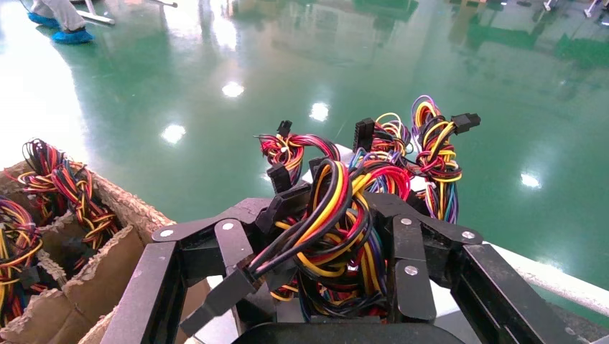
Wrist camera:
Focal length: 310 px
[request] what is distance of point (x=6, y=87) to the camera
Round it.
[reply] 81 in
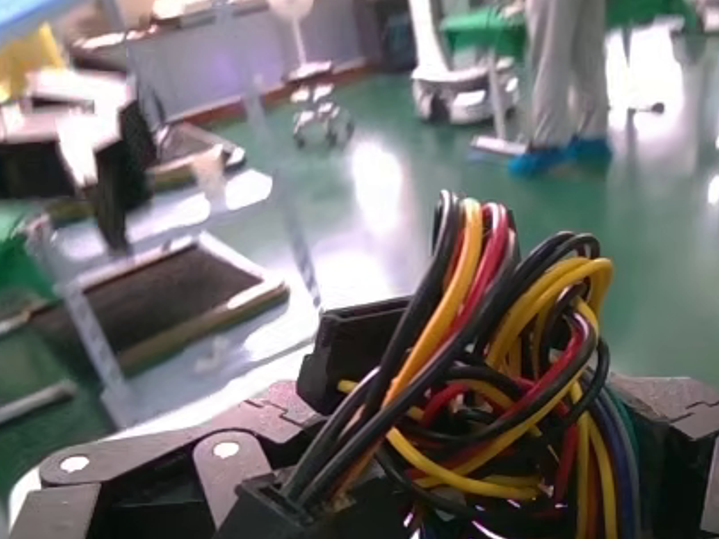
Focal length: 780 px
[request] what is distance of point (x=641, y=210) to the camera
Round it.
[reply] 112 in
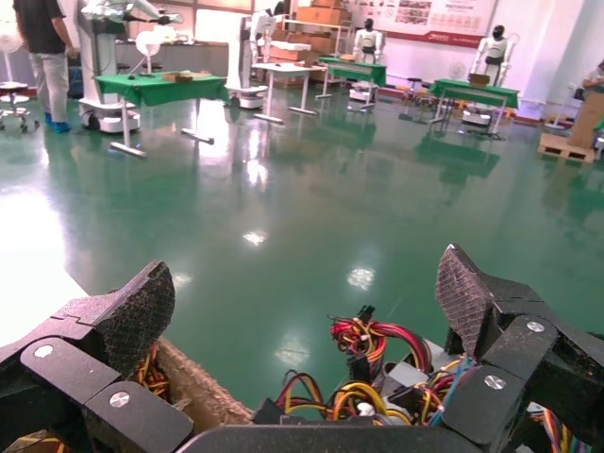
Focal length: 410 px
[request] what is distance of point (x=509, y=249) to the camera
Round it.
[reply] 111 in
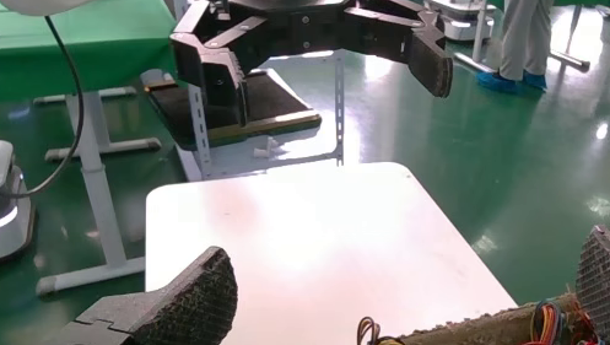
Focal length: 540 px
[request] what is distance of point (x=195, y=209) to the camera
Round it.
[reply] 44 in
